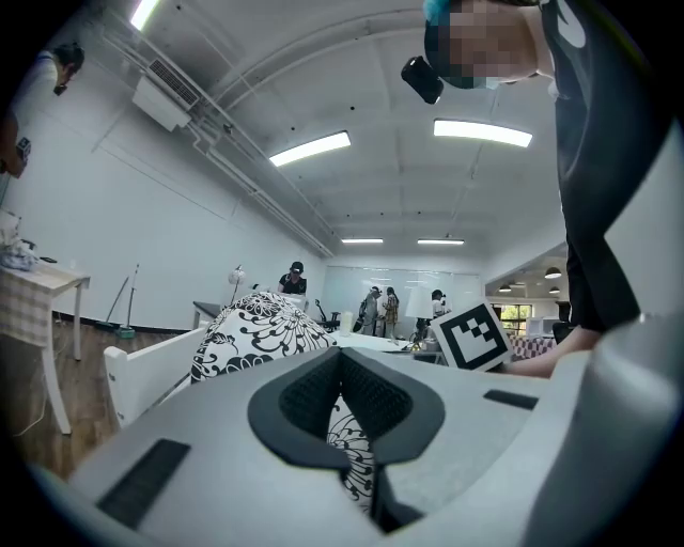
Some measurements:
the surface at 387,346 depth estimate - 0.949 m.
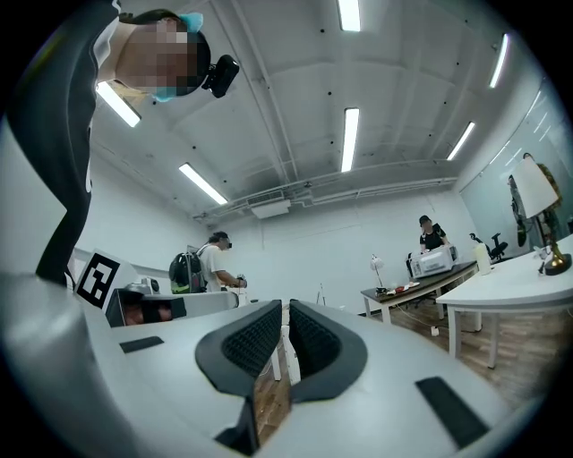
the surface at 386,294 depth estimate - 0.958 m.
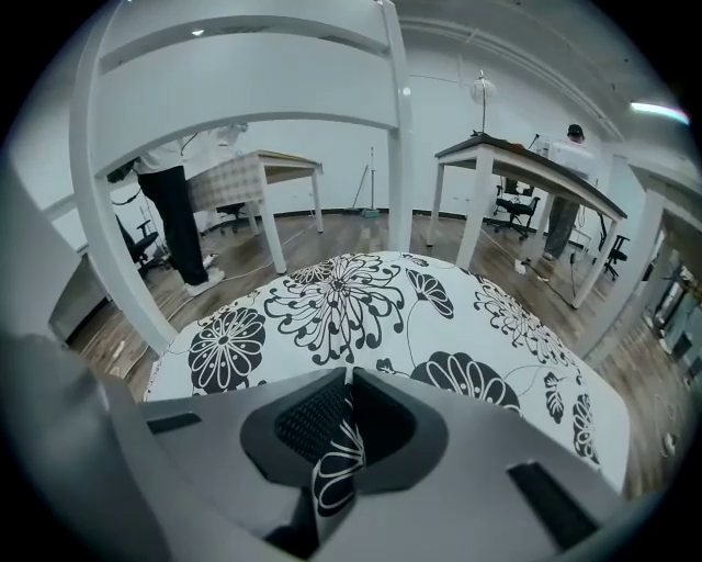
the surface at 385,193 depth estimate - 2.332 m.
